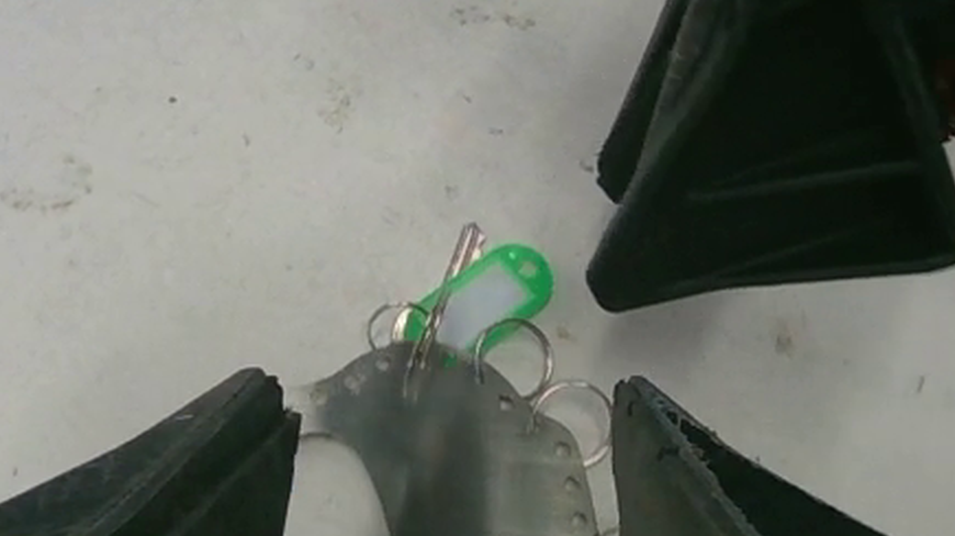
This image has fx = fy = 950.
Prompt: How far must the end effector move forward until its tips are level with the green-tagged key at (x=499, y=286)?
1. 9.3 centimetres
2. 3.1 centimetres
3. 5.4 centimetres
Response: 1

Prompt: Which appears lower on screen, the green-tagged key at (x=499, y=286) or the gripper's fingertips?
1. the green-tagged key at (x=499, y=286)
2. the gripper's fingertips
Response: 2

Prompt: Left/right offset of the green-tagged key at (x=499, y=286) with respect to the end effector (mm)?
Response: 10 millimetres to the right

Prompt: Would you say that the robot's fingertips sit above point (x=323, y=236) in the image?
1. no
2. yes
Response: 1

